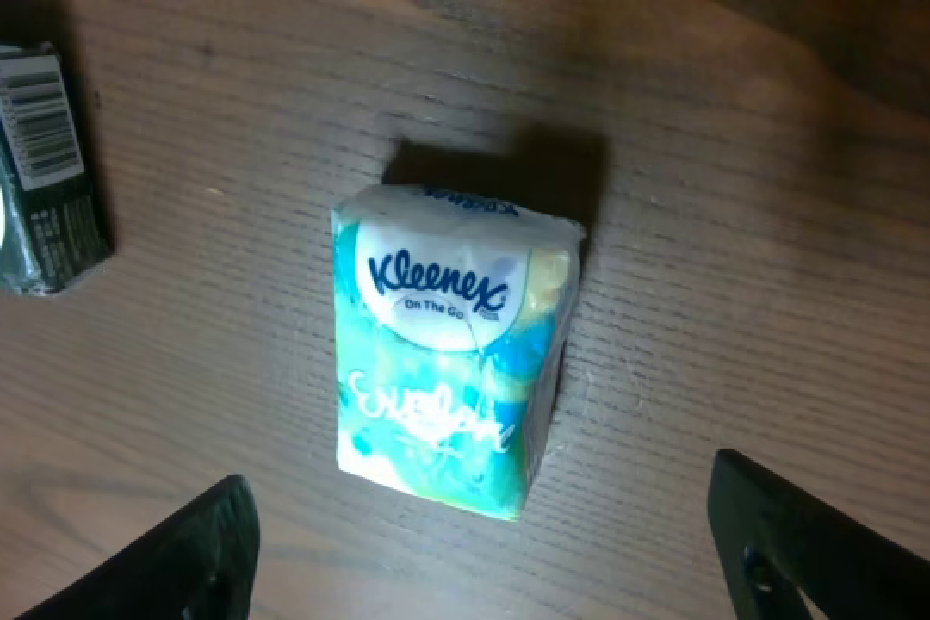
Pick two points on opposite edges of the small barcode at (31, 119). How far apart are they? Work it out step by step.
Physical size ≈ 1.6 cm
Opposite edges: (4, 127), (69, 110)
Apparent size = √((69 - 4)² + (127 - 110)²) = 67 px
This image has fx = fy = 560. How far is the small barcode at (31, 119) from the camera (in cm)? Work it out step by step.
Distance from the camera = focal length × physical size / apparent size = 560 × 1.6 / 67 = 13.4 cm
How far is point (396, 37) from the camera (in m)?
0.121
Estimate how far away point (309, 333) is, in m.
0.164
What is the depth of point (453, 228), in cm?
11.3
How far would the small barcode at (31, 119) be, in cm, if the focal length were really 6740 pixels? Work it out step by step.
Distance from the camera = focal length × physical size / apparent size = 6740 × 1.6 / 67 = 161.0 cm
